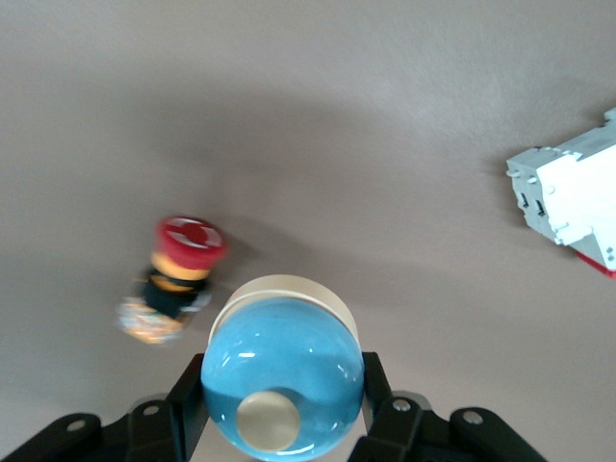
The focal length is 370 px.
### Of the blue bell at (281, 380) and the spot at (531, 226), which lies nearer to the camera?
The blue bell at (281, 380).

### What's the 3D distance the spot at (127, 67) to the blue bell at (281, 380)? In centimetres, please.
Roughly 18.9 centimetres.

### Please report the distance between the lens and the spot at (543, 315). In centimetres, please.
Roughly 23.1 centimetres.

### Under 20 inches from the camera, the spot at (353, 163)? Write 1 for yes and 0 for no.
1

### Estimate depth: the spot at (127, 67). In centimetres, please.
Roughly 20.6 centimetres.

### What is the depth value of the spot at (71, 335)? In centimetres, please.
Roughly 26.6 centimetres.

